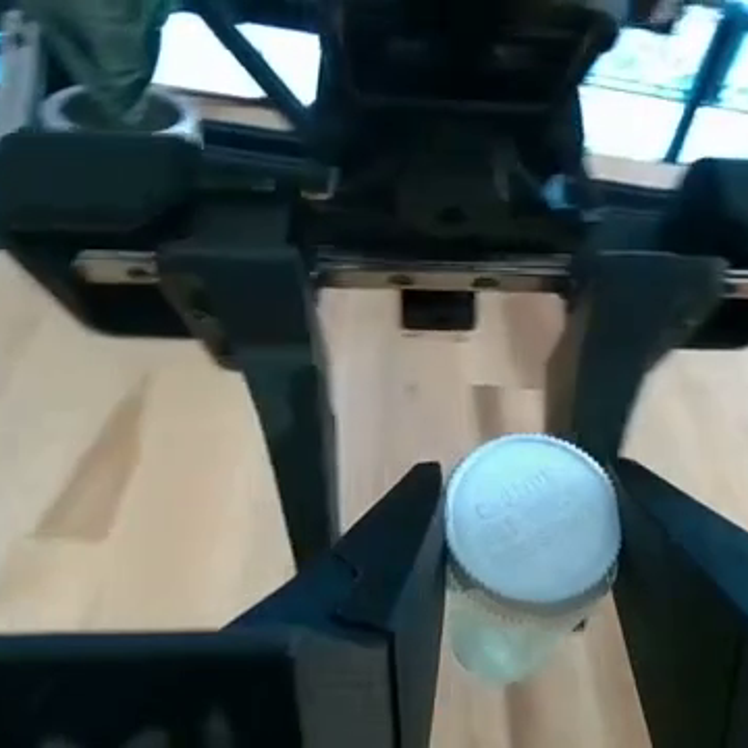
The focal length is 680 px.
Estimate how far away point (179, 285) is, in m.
0.139
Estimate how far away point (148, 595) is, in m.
0.287
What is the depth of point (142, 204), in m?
0.131
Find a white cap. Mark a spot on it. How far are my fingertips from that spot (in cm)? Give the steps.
Where the fingertips would meet: at (530, 490), depth ≈ 10.9 cm
White cap: at (530, 495), depth ≈ 9.6 cm
Forward = object depth - fingertip depth = 9.6 - 10.9 = -1.3 cm
Right of the fingertips ≈ -0.1 cm
Down from the fingertips ≈ -0.1 cm
Distance = sqrt(forward^2 + right^2 + down^2) = sqrt((-1.3)^2 + (-0.1)^2 + (-0.1)^2) = 1.3 cm
